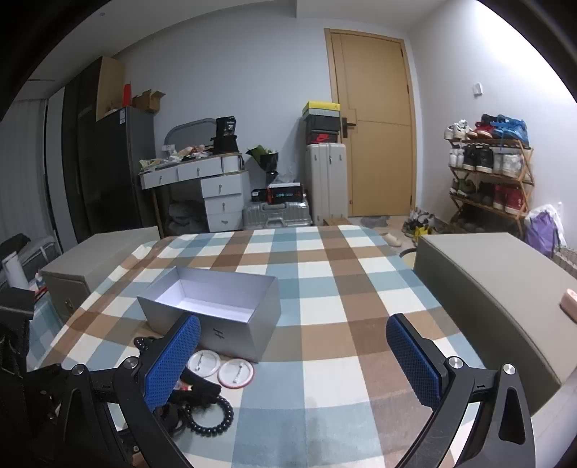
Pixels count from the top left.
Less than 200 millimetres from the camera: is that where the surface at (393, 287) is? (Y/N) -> N
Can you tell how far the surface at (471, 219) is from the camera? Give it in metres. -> 1.188 metres or so.
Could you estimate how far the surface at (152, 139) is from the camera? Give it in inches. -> Roughly 70.1 inches.
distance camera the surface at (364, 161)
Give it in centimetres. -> About 204.2 centimetres.
